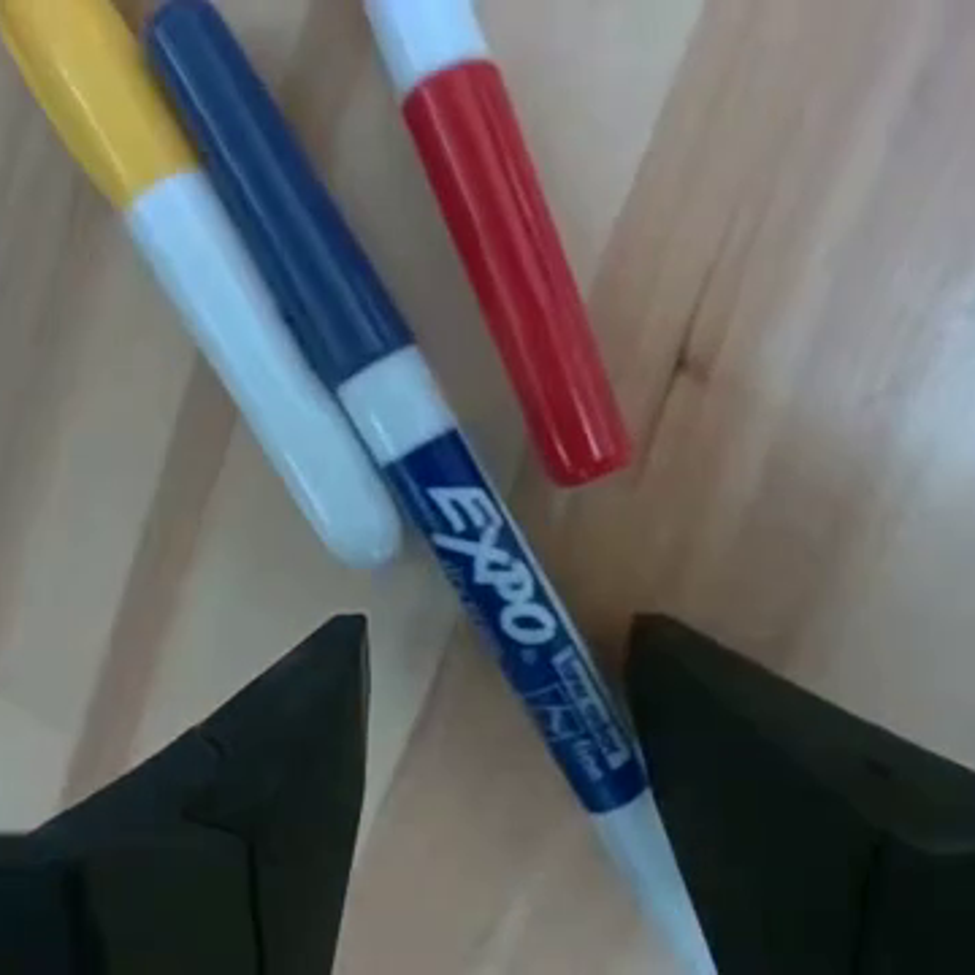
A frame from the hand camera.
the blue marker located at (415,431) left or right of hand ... Left.
